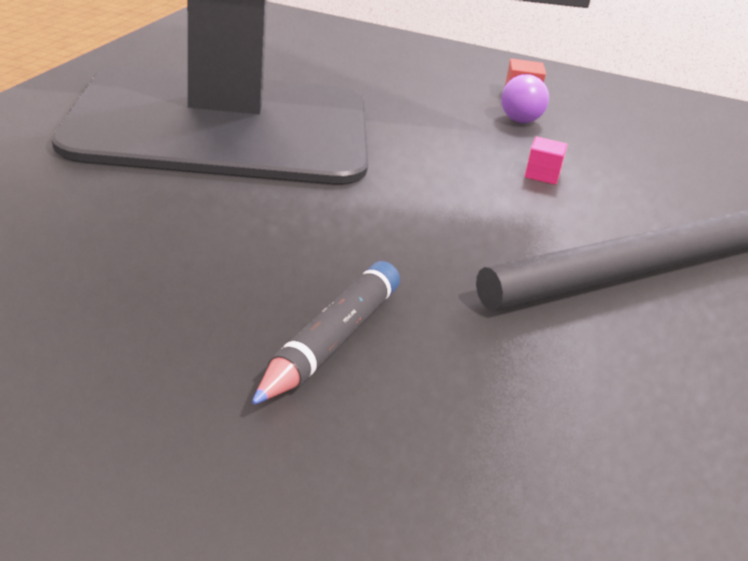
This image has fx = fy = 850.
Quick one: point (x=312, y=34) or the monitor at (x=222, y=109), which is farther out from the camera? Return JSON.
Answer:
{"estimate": "point (x=312, y=34)"}
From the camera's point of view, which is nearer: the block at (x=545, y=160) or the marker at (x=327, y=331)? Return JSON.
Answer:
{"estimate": "marker"}
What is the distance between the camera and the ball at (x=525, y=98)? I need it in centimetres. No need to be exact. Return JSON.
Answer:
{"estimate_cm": 70}
